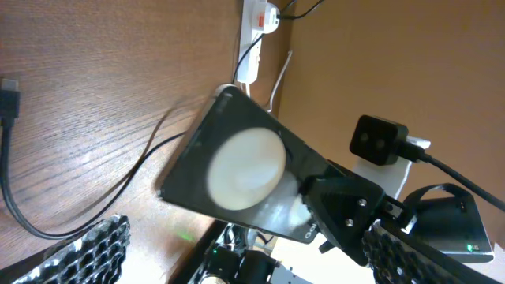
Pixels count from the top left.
Input: relative position of the white adapter wrt fingertips in gripper coords
[1] 1 centimeter right, then 8 centimeters up, then 43 centimeters forward [2] 1 centimeter right, then 8 centimeters down, then 43 centimeters forward
Output: 1
